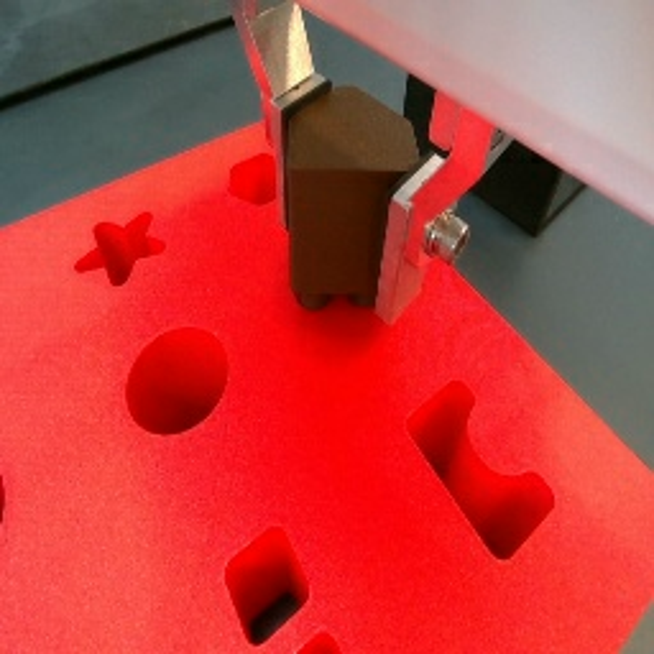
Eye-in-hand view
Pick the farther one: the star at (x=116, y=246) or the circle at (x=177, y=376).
The star
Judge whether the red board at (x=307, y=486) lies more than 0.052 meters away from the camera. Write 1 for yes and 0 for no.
1
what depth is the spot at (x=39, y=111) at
About 0.35 meters
